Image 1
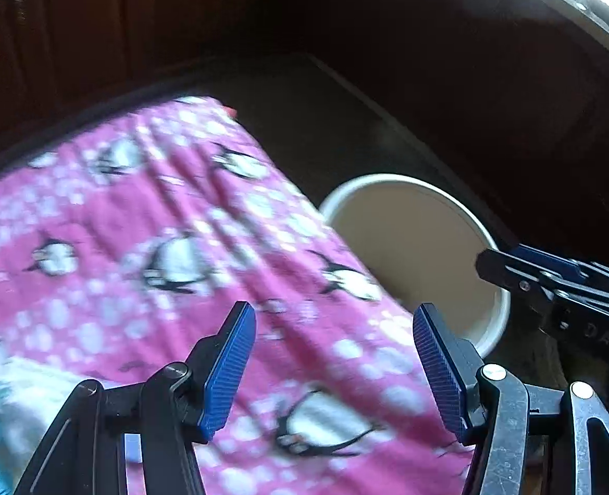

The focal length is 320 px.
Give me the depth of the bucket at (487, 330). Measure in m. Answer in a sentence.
The estimated depth of the bucket at (487, 330) from the camera is 0.348 metres.
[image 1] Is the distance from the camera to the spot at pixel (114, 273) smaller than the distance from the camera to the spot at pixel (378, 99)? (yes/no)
yes
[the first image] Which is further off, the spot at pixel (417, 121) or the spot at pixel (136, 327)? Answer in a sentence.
Between the spot at pixel (417, 121) and the spot at pixel (136, 327), the more distant from the lens is the spot at pixel (417, 121).
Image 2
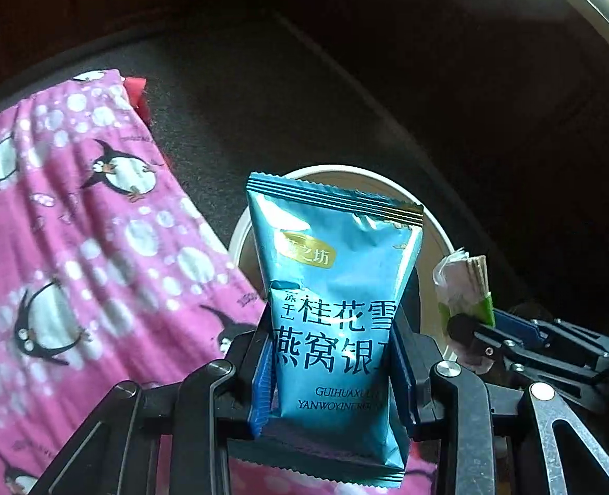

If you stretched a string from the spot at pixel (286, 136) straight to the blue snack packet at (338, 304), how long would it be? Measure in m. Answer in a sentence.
The distance from the spot at pixel (286, 136) to the blue snack packet at (338, 304) is 0.915 metres.
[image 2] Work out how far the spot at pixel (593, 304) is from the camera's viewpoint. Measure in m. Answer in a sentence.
The spot at pixel (593, 304) appears at a camera distance of 0.710 metres.
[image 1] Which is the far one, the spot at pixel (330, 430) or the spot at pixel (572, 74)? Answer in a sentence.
Of the spot at pixel (330, 430) and the spot at pixel (572, 74), the more distant from the viewpoint is the spot at pixel (572, 74).
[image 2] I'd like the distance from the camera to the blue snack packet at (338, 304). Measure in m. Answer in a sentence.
The z-distance from the camera to the blue snack packet at (338, 304) is 0.096 metres.
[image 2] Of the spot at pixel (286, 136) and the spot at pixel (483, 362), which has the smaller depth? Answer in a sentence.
Comparing the spot at pixel (286, 136) and the spot at pixel (483, 362), the smaller distance from the camera belongs to the spot at pixel (483, 362).
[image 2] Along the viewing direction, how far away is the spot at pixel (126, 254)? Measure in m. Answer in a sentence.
From where the picture was taken, the spot at pixel (126, 254) is about 0.167 metres away.
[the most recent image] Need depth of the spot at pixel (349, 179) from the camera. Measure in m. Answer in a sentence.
The depth at the spot at pixel (349, 179) is 0.356 metres.
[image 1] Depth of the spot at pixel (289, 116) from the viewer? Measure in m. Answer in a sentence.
Measured from the camera, the spot at pixel (289, 116) is 1.158 metres away.
